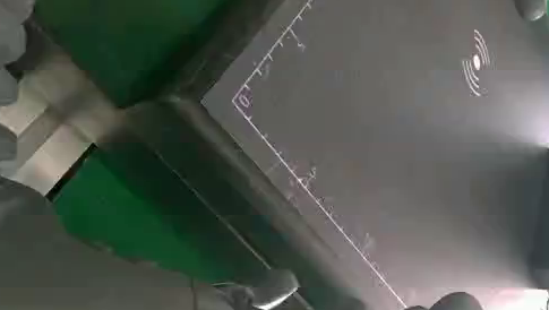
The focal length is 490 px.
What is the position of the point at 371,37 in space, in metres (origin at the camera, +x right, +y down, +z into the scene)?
(0.054, -0.065, 0.268)

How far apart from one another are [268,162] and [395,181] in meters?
0.09

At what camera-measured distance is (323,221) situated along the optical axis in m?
0.23

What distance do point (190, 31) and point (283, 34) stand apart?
4.1 centimetres

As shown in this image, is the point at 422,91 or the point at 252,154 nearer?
the point at 252,154

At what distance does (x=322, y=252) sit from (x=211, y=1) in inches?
5.01

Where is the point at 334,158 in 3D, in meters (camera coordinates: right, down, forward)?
(0.029, 0.002, 0.235)

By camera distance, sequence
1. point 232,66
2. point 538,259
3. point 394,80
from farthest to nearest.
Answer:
point 538,259 > point 394,80 > point 232,66

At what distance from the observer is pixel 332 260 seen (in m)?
0.23

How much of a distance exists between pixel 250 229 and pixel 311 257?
0.03m

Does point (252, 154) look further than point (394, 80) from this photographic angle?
No

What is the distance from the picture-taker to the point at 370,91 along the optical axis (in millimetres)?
262

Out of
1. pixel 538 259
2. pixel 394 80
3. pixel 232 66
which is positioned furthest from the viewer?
pixel 538 259

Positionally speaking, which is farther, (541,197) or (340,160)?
(541,197)

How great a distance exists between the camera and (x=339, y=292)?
23.7 cm

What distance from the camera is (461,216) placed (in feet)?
1.04

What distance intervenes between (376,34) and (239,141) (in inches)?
4.64

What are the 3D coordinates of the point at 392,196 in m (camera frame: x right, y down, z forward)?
(0.065, 0.023, 0.264)

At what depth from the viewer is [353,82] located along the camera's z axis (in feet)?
0.83

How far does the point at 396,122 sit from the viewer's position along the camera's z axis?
27.6 cm

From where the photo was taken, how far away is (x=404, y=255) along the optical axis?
0.27 metres

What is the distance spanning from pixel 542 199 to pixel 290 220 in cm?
32.2

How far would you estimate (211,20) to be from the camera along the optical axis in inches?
9.19
